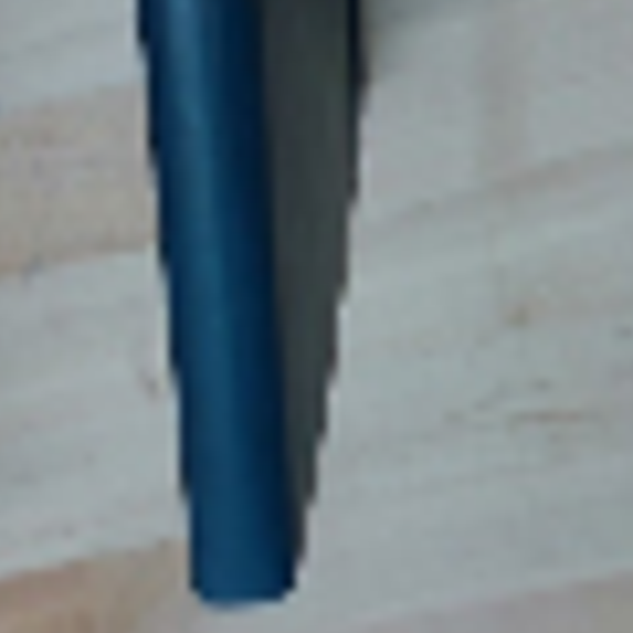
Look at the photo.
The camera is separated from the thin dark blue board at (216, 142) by 6.6 inches.
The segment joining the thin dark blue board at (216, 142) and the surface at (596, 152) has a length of 6.5 inches.
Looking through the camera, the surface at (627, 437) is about 13.2 inches away.
